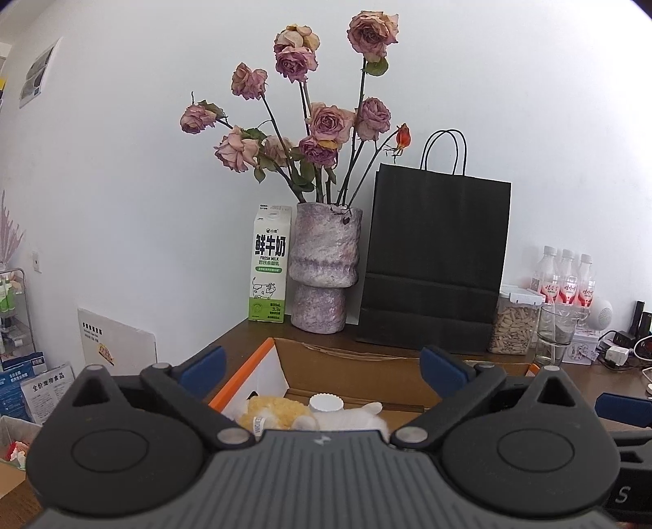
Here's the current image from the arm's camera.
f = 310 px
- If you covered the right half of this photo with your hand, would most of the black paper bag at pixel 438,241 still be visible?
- No
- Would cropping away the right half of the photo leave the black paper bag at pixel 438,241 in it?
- No
